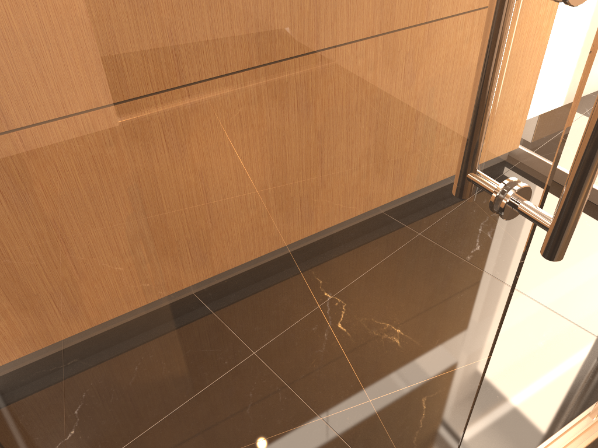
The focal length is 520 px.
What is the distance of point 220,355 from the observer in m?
0.47

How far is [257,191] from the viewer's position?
388 mm

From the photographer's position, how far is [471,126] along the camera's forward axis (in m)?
0.48

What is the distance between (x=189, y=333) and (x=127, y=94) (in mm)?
216

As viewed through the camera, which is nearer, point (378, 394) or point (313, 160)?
point (313, 160)

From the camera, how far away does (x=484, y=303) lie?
72 centimetres

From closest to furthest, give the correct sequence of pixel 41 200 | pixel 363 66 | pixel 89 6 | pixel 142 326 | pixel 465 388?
pixel 89 6 < pixel 41 200 < pixel 363 66 < pixel 142 326 < pixel 465 388

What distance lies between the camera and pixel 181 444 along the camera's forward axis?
518 mm

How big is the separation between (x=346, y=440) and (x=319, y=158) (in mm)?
484

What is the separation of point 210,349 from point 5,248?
205mm

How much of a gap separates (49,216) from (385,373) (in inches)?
19.4

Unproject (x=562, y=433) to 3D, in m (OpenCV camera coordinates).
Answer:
(0.85, 0.68, 1.67)

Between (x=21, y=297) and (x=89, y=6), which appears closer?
(x=89, y=6)

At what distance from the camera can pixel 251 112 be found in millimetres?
348

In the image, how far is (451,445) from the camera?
39.7 inches

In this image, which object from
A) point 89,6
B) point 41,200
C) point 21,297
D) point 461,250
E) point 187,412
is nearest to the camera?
point 89,6

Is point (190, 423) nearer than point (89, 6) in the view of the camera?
No

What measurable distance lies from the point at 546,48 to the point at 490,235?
0.75ft

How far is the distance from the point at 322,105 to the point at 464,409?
75 centimetres

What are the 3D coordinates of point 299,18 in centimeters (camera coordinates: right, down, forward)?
(0, -13, 33)

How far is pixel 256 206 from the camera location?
1.30 ft

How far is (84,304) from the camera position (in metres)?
0.36

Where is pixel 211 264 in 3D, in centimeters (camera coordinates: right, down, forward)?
(-7, 3, 40)
